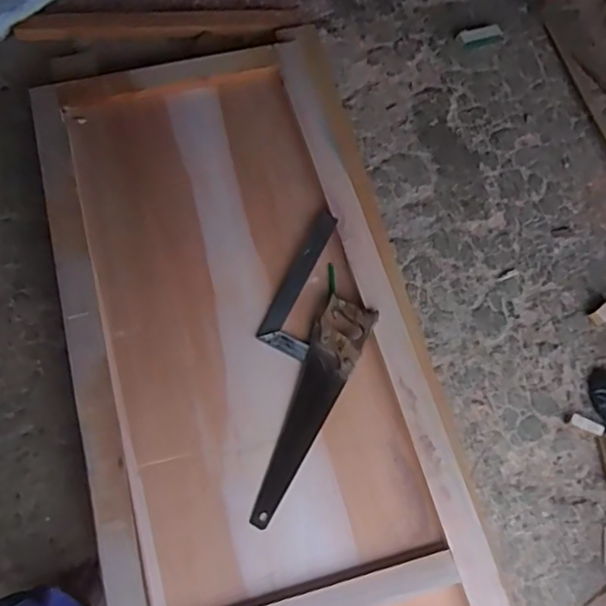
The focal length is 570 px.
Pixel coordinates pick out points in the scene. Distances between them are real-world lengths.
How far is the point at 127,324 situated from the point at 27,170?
0.519 metres

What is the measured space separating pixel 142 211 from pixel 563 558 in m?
1.229

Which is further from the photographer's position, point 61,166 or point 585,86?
point 585,86

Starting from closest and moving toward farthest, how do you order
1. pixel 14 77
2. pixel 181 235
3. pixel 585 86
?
pixel 181 235 < pixel 14 77 < pixel 585 86

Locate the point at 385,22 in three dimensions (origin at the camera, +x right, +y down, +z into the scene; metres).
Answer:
(0.250, -0.861, 1.750)

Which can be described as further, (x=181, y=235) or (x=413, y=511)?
(x=181, y=235)

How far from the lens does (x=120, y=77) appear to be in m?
1.451

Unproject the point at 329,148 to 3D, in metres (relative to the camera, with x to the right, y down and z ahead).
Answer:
(0.067, -0.400, 1.468)

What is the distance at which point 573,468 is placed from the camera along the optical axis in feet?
4.370

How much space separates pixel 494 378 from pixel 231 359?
0.627 m

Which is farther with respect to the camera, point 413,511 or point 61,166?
point 61,166

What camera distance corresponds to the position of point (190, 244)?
1.357 metres

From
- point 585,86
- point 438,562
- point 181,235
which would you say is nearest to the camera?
point 438,562

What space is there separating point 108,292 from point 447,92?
3.721 ft

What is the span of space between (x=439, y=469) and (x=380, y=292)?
39.8cm

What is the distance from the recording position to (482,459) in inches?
51.49

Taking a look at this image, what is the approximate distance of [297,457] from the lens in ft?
3.949

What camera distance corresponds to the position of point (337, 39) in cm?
170.1

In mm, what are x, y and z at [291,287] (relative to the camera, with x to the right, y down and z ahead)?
(-28, -36, 1316)

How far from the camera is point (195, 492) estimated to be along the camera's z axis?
3.811 ft

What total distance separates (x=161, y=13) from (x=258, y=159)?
1.939ft

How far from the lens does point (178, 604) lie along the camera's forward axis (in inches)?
41.95

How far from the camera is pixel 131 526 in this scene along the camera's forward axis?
110.8 centimetres
